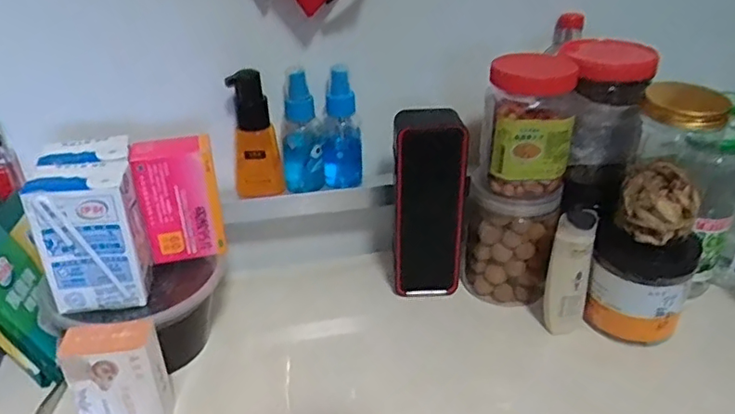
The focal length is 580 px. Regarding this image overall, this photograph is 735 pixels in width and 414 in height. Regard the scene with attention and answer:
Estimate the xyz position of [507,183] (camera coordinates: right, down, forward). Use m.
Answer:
(0.120, -0.020, 0.499)

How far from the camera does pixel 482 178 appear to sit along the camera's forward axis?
50.8cm

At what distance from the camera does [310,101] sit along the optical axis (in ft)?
1.729

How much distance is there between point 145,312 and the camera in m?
0.451

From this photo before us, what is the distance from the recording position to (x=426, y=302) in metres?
0.555

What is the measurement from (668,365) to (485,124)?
0.841 feet

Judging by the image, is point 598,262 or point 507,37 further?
point 507,37

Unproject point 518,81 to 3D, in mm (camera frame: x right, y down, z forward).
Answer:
(123, -103, 475)

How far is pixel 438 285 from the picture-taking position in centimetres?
56.5

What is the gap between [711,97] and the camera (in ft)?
1.543

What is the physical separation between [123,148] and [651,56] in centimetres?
43.3

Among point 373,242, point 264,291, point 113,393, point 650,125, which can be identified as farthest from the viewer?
point 373,242

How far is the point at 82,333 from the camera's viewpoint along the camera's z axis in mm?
404

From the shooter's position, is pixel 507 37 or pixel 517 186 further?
pixel 507 37

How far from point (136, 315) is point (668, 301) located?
0.430 meters

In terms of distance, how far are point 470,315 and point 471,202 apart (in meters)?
0.108

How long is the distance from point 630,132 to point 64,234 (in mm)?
446

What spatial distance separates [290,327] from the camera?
0.562 m

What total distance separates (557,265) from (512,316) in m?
0.078

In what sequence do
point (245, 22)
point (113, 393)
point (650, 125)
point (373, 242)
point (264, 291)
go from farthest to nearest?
1. point (373, 242)
2. point (264, 291)
3. point (245, 22)
4. point (650, 125)
5. point (113, 393)

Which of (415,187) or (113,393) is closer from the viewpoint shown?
(113,393)

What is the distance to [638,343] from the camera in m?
0.510

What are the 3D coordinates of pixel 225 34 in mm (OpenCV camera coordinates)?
(-128, -154, 521)
